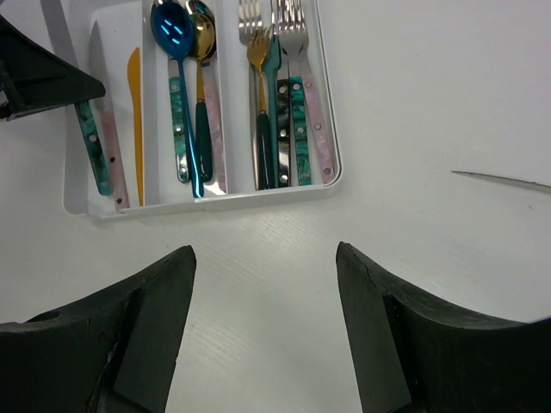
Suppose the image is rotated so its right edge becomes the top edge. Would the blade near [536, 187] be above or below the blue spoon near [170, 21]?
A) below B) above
B
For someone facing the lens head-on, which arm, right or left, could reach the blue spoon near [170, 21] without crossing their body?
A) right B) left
A
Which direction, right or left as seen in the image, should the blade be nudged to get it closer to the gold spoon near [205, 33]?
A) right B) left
B
